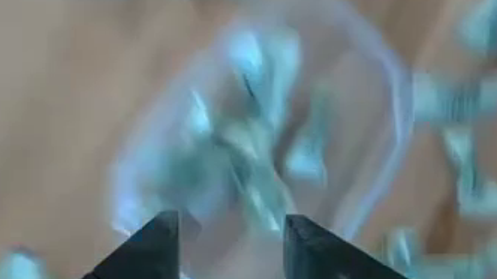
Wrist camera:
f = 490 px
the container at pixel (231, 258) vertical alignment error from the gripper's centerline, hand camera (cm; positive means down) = 7.4
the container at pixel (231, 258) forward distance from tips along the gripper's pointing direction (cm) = 11.2
